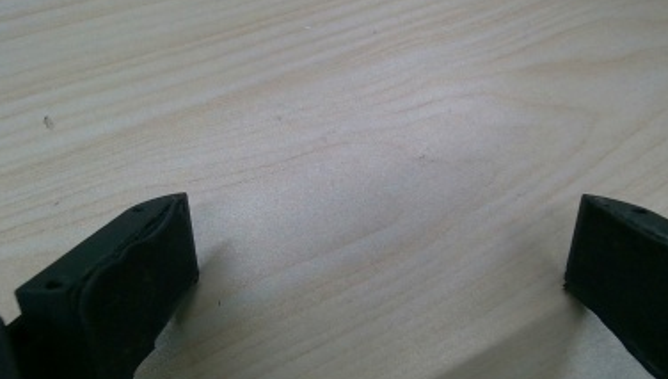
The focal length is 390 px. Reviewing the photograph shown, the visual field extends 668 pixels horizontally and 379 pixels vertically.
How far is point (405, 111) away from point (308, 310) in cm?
6.5

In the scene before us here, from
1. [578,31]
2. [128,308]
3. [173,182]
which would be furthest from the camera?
[578,31]

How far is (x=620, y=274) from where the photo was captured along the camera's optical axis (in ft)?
0.227

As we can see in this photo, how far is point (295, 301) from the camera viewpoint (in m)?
0.095

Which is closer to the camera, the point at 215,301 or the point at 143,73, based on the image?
the point at 215,301

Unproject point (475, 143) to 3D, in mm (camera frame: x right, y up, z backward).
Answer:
(42, 14, -112)

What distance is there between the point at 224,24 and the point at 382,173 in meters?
0.080

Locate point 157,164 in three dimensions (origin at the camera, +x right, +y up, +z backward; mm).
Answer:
(-51, 7, -113)

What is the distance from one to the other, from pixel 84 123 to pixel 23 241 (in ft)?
0.124

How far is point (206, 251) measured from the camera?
10.1cm

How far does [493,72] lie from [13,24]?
0.551 feet

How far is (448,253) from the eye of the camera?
0.098 m

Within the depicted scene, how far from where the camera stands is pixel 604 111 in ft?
0.380

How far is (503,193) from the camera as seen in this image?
0.344 ft

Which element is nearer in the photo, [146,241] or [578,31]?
[146,241]

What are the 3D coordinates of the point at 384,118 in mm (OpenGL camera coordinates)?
(16, 22, -117)

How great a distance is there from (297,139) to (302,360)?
0.060 m

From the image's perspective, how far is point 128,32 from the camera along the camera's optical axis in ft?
0.447

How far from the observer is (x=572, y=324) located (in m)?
0.089

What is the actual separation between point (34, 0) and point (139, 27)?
0.044m

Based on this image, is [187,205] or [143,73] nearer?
[187,205]

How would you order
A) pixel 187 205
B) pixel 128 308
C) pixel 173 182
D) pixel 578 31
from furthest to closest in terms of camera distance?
pixel 578 31
pixel 173 182
pixel 187 205
pixel 128 308

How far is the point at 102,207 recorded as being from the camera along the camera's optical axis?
0.353 ft
